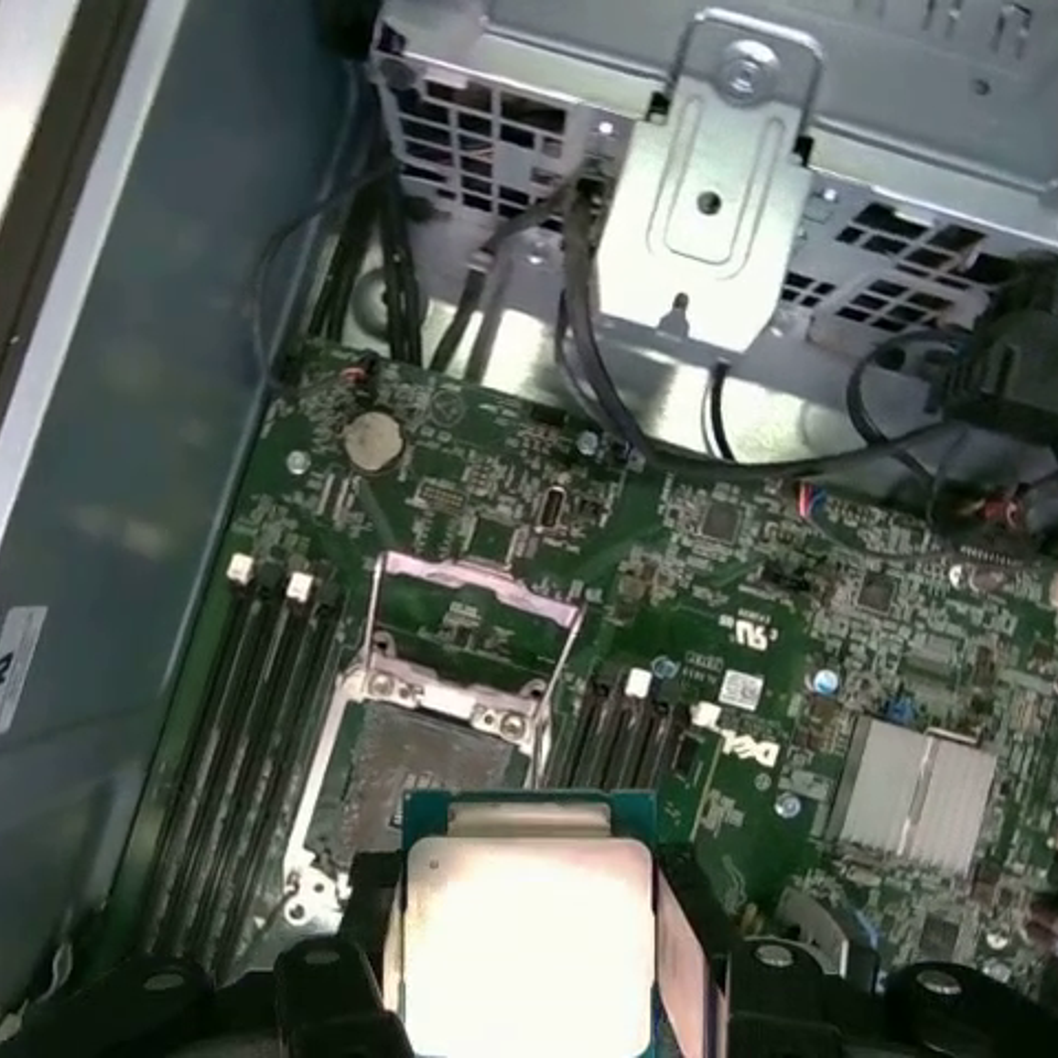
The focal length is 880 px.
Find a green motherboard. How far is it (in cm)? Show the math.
Location: (887, 761)
Opposite edges: (192, 633), (1040, 889)
Apparent size = √((1040 − 192)² + (889 − 633)²) = 886 px
Real size ≈ 30.1 cm
Distance = focal length × real size ÷ apparent size = 880 × 30.1 ÷ 886 = 29.9 cm
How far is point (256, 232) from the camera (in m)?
0.26
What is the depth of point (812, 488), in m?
0.29
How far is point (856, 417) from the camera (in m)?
0.29
